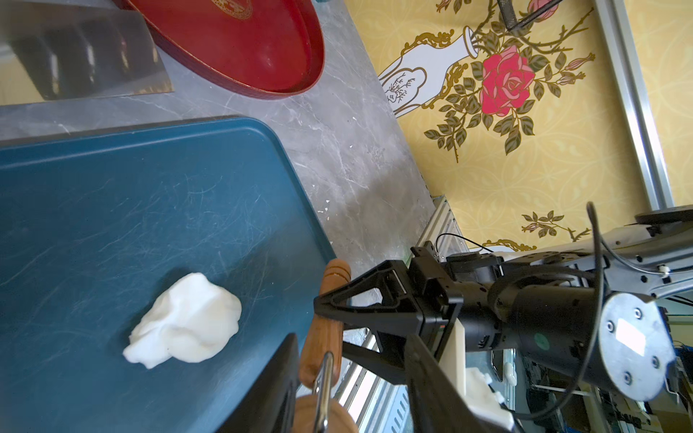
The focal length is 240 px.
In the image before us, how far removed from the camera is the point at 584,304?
0.16 m

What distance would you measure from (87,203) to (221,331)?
0.14m

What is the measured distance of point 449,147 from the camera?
0.66 m

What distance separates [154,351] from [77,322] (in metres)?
0.05

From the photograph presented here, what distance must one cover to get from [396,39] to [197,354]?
0.72 meters

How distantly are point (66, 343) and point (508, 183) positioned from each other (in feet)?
2.53

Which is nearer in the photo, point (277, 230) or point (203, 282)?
point (203, 282)

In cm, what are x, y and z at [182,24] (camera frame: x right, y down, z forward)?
(-18.5, -19.4, 26.9)

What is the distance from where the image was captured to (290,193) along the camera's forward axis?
31.5 centimetres

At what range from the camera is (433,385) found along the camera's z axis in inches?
2.70

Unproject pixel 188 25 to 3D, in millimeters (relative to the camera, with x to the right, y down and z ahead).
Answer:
(-181, -195, 274)

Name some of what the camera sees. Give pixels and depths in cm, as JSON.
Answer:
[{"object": "blue tray", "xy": [112, 206], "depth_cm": 19.0}]

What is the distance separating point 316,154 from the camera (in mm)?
373

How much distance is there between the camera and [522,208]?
630 mm

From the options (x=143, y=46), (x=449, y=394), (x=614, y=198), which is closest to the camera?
(x=449, y=394)

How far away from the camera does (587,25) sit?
0.45 m

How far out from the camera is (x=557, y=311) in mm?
165

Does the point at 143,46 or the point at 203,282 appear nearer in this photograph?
the point at 203,282
